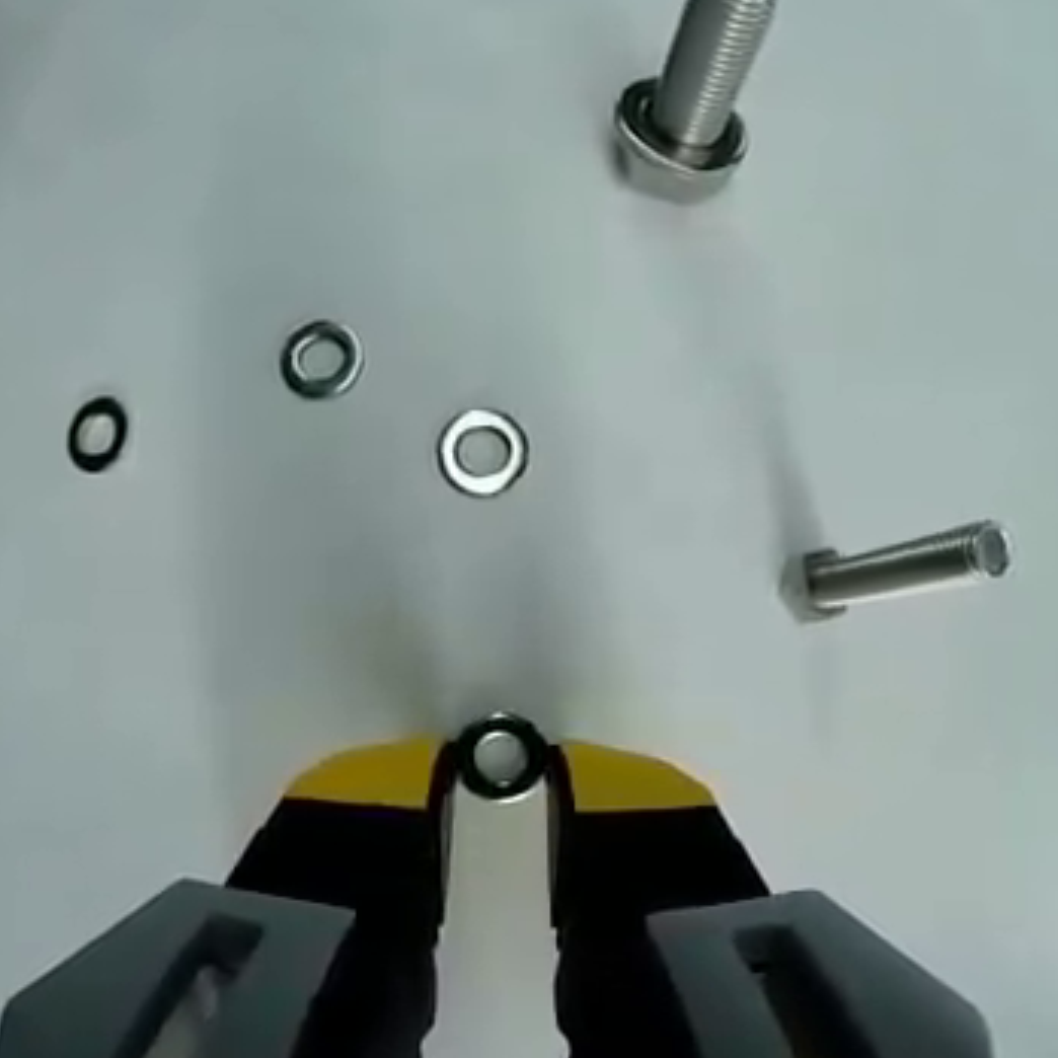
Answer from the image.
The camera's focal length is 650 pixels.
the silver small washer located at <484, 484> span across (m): 0.018
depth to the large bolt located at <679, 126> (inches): 5.3
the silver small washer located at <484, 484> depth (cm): 13.5
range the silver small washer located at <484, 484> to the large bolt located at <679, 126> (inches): 3.9
